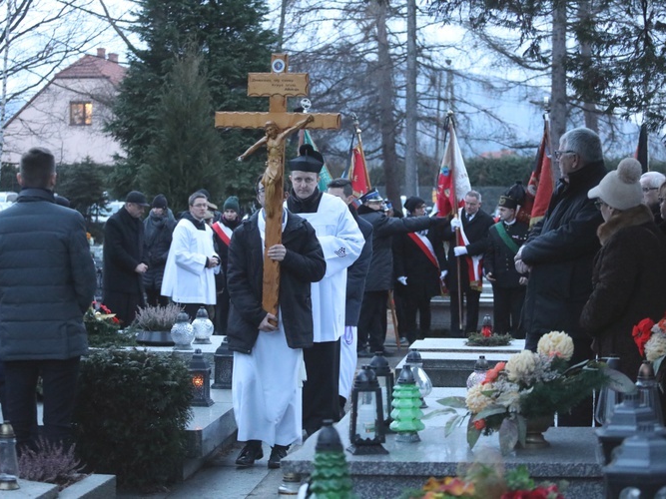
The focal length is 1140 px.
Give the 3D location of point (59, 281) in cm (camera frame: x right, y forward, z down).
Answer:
(-156, 649, 19)

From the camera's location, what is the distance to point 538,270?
6757 millimetres

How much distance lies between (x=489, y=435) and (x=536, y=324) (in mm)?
1780

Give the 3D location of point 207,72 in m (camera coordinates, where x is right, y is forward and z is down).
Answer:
(-2.98, 26.92, -4.20)

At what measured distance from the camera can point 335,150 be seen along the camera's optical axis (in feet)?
112

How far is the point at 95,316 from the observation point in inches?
374

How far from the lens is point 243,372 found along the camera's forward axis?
25.5ft

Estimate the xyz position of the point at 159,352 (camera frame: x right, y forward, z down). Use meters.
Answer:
(-1.19, 7.81, 0.71)

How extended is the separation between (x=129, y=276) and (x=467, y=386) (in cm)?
583

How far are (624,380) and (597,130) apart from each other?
68.8 ft

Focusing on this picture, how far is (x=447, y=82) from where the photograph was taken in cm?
3046

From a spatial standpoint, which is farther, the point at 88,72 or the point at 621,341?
the point at 88,72

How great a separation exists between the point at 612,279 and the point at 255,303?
106 inches

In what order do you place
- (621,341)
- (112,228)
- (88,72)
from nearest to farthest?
(621,341)
(112,228)
(88,72)

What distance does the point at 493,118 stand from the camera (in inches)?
1226

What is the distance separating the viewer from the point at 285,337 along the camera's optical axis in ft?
25.5

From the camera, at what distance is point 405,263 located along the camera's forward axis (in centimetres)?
1654

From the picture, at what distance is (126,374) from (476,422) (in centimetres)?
309

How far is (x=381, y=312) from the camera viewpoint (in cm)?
1431

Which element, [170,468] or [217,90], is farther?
[217,90]

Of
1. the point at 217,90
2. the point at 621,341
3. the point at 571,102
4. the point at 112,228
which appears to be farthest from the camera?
the point at 217,90

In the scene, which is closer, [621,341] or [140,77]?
[621,341]

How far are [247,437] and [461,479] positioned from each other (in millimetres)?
4953
